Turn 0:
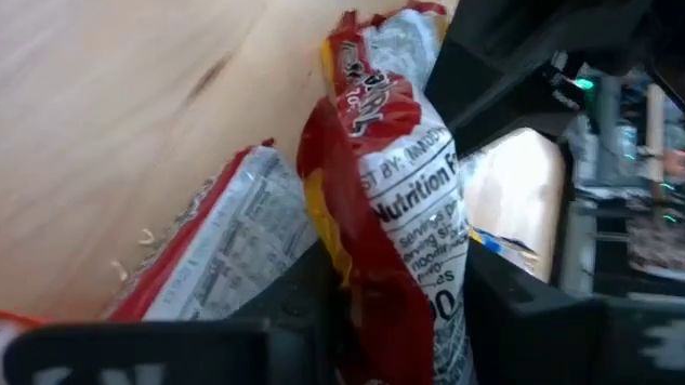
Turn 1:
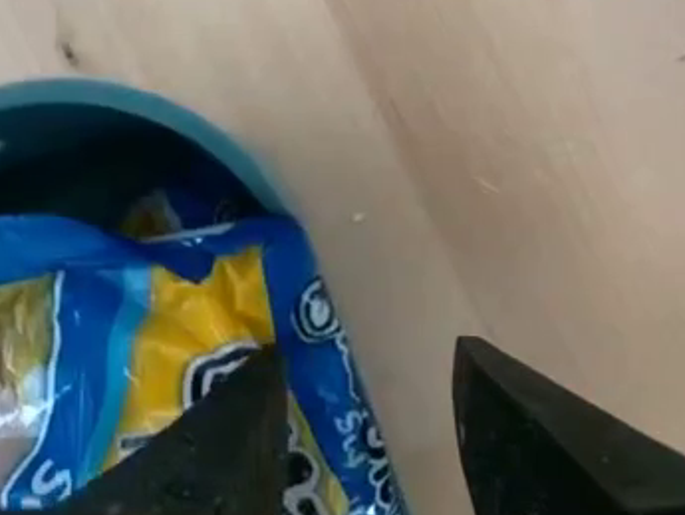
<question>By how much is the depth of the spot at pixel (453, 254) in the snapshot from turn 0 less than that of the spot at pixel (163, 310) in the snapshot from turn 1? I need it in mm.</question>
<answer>38</answer>
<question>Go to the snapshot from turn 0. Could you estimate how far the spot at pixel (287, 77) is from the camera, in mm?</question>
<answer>172</answer>
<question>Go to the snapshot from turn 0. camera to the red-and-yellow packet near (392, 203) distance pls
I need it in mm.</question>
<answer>68</answer>
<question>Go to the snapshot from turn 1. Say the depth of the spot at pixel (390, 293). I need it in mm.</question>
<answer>168</answer>
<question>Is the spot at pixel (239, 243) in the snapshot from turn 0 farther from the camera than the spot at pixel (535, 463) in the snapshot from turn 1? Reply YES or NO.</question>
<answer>YES.</answer>
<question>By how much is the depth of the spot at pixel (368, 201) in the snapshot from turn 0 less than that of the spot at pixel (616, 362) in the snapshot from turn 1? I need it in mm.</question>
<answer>98</answer>
